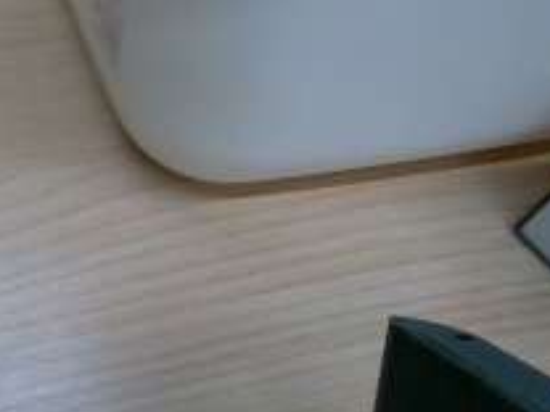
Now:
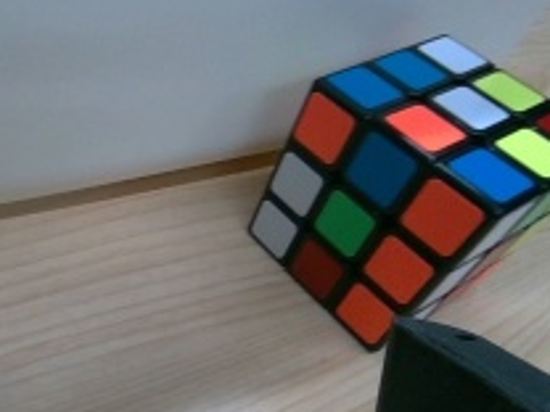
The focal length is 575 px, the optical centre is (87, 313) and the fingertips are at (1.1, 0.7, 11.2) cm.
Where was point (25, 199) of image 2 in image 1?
[275, 178]
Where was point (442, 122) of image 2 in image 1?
out of view
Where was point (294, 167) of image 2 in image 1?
out of view
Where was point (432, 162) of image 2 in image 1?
out of view
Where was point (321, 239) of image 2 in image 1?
out of view
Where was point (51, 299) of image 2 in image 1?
[306, 290]
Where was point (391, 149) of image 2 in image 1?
out of view
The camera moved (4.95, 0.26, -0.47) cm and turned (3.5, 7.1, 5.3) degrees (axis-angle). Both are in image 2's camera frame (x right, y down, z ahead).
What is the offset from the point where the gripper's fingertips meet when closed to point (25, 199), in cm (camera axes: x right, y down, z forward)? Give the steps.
Match in image 1: (275, 178)
Lens distortion: small
Corrected for the turn = (275, 178) rotated by (-3.5, -7.1, -5.3) degrees = (186, 205)
Shift in x = 186 - 25 = 161 px
Pixels from centre = 186 - 87 = 99 px
Depth = (focal length * move right - pixels from centre * move ahead) / shift = (575 * 4.95 - 99 * (-0.47)) / 161 = (2846.25 - (-46.53)) / 161 = 2892.78 / 161 = 18.0 cm
Right of the camera = (x - centre x) * depth / focal length = (25 - 87) * 18.0 / 575 = -1.9 cm
Down from the camera = (y - centre y) * depth / focal length = (199 - 313) * 18.0 / 575 = -3.6 cm
From the fingertips = (right, down, depth) - fingertips = (-1.9, -3.6, 18.0) - (1.1, 0.7, 11.2) = (-3.0, -4.3, 6.8) cm
Would closing now pinch that exact spot? no
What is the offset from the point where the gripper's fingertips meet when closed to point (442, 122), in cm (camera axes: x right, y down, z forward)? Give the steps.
Match in image 1: out of view, so can't triangulate
Estimated depth ≈ 13.7 cm
Right of the camera ≈ 8.6 cm
Down from the camera ≈ -4.6 cm
From the fingertips = (right, down, depth) - fingertips = (8.6, -4.6, 13.7) - (1.1, 0.7, 11.2) = (7.5, -5.3, 2.5) cm
Would closing now pinch that exact spot? no
